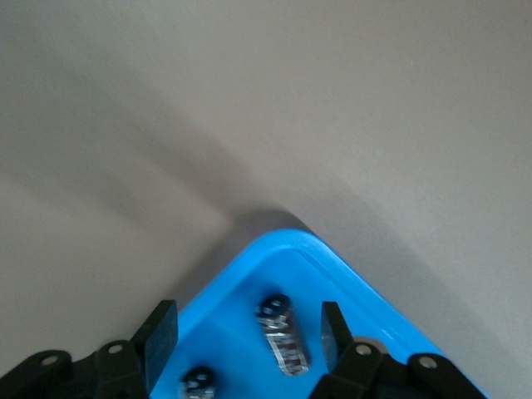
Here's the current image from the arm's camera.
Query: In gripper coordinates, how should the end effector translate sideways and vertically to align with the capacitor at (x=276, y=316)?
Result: It's 1.6 cm to the right and 3.1 cm down.
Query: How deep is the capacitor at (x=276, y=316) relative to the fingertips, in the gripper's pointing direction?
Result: 7.9 cm forward.
